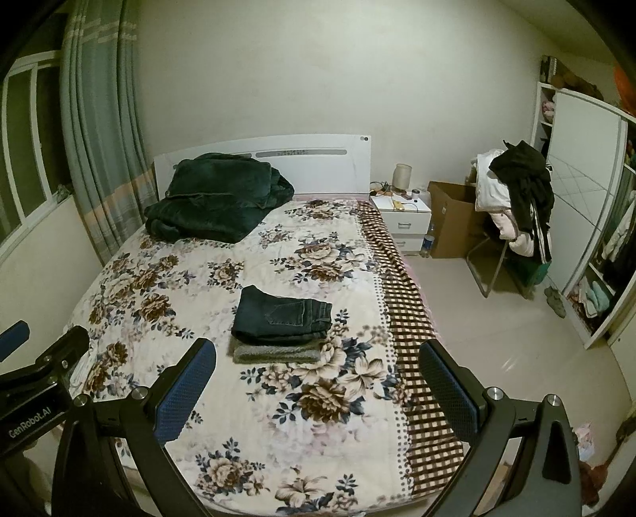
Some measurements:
> Tell me the distance from the viewpoint to point (212, 192).
A. 29.4 cm
B. 141.6 cm
C. 13.4 cm
D. 64.6 cm
B.
> Which is farther away in this picture, point (366, 450) or point (175, 278)?
A. point (366, 450)
B. point (175, 278)
B.
> Point (328, 447) is how far from the camera?
A. 94.8 cm
B. 57.0 cm
C. 157.6 cm
D. 34.3 cm
B.
> Does point (190, 209) or point (197, 274) sit farther from the camera?
A. point (197, 274)
B. point (190, 209)
B.
> Can you tell how far point (367, 239) is from the camera?
A. 139.2 cm
B. 63.5 cm
A.
> Compute the norm of the vector from point (367, 239) to point (328, 447).
A. 235.6 cm
B. 110.2 cm
C. 161.1 cm
D. 75.4 cm
B.
